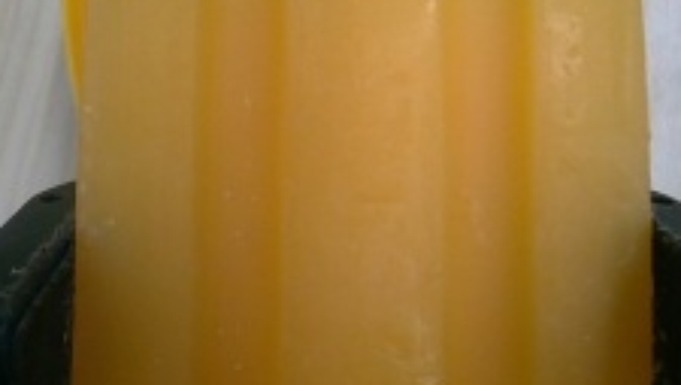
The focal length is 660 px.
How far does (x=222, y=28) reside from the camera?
0.241 feet

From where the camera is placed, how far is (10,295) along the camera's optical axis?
6.4 cm

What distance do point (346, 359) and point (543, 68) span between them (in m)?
0.039

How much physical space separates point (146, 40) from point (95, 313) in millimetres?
32

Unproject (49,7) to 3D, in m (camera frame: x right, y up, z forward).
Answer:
(-0.090, 0.057, 0.196)

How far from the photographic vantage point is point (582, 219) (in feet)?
0.252

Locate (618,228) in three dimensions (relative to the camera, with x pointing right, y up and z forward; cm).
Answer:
(3.1, -0.4, 7.7)

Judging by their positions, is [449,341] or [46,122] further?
[46,122]

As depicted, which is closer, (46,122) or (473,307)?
(473,307)

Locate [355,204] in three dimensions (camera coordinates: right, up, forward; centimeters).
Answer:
(0.1, -0.1, 7.2)

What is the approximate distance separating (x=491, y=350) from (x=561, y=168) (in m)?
0.022

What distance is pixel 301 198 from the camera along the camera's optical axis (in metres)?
0.072

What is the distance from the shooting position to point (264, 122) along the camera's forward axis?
0.073 m

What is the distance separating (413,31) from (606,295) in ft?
0.121

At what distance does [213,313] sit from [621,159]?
50mm

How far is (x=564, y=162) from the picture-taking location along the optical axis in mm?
76

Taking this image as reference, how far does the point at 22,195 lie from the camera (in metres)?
0.190

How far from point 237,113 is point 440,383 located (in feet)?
0.123

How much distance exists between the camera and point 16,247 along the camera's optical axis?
73 mm

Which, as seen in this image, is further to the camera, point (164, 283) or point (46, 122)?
point (46, 122)

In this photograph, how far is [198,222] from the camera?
73mm
